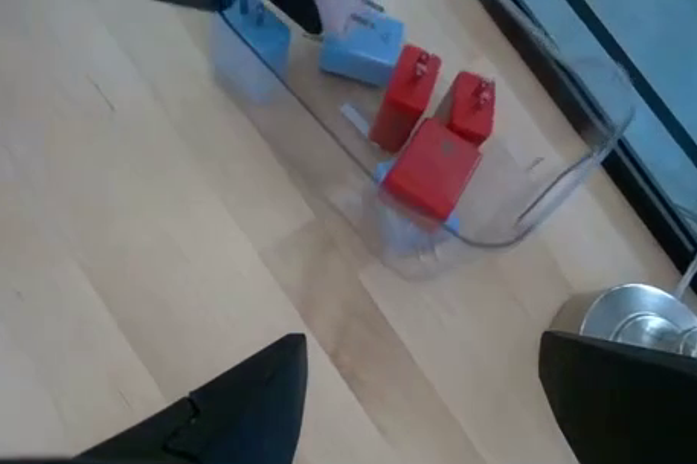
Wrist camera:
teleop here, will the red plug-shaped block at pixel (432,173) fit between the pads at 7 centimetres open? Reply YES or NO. YES.
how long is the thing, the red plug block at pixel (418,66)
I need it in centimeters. Approximately 7.3 centimetres.
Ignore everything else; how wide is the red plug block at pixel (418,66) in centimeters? Approximately 2.8 centimetres.
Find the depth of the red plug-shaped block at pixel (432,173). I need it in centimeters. Approximately 31.0 centimetres.
